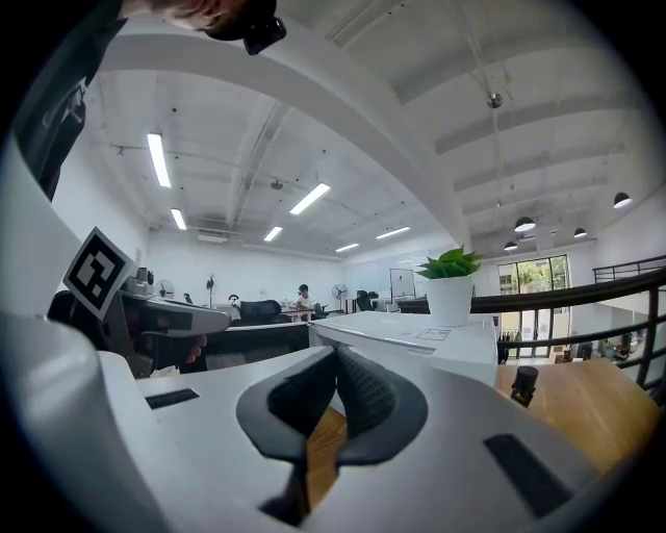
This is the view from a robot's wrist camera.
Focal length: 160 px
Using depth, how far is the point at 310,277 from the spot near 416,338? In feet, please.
21.7 ft.
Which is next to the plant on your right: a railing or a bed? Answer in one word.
Railing
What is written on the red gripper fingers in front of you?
The fingers are black, with no visible writing.
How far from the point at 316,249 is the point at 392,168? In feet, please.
18.4 ft.
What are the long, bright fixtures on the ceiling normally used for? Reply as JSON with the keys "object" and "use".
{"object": "ceiling light", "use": "lighting the room"}
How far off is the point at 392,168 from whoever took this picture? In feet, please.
4.2 ft.
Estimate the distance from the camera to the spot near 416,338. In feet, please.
0.8 ft.
